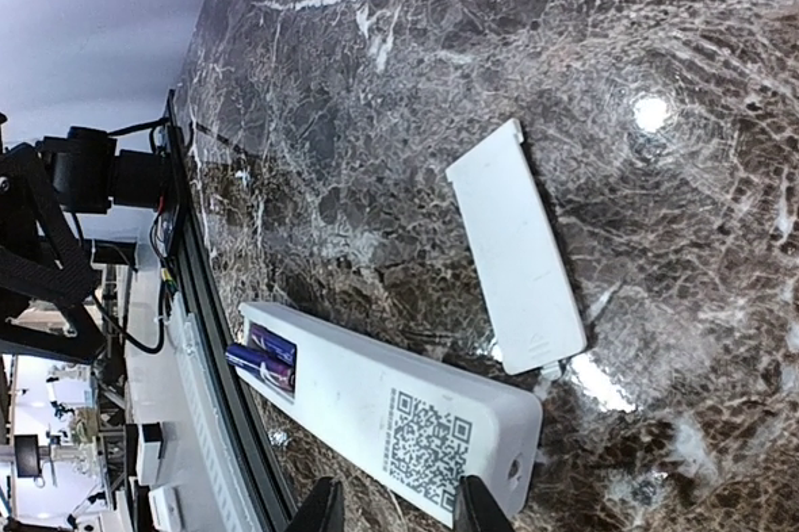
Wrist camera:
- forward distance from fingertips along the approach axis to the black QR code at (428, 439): 0.015m.
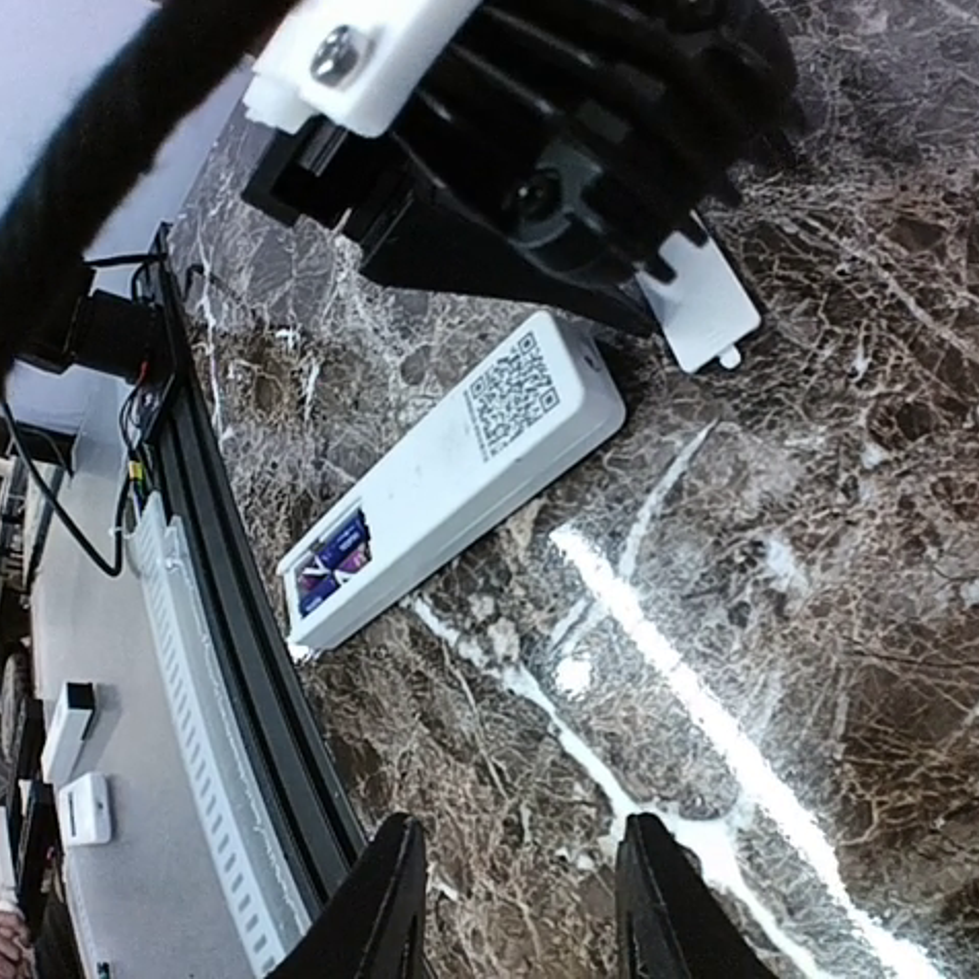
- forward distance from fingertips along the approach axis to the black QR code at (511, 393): 0.115m.
